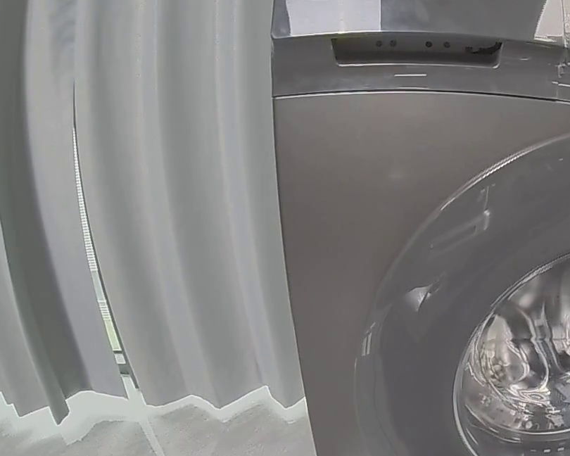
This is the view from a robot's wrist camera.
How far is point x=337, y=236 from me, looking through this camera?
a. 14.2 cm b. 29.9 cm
b.

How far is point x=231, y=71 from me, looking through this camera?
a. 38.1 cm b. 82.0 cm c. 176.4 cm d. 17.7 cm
b.

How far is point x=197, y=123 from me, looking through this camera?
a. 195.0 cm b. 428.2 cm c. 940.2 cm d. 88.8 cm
d.

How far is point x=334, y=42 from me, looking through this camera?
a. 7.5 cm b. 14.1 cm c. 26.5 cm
c.

